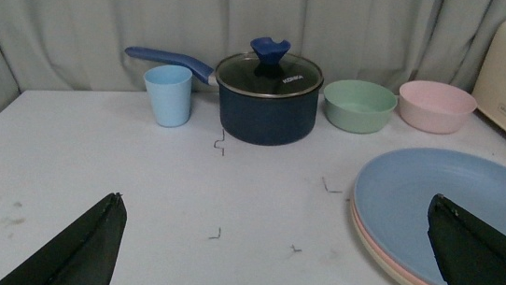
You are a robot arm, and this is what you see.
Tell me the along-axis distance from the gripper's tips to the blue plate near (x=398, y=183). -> 0.300 meters
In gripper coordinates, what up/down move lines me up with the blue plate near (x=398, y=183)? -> down by 0.247 meters
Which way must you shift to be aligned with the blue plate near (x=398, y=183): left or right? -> right
